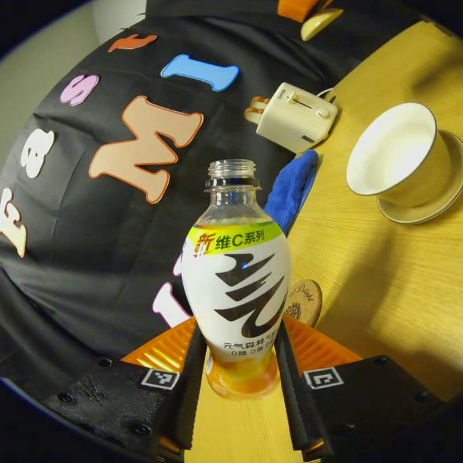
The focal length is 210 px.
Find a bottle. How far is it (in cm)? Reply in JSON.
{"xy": [237, 267], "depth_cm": 8.9}
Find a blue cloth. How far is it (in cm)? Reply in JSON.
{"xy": [293, 183], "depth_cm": 40.1}
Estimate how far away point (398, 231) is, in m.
0.116
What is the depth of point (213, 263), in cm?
9.0
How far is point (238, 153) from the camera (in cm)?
68.3
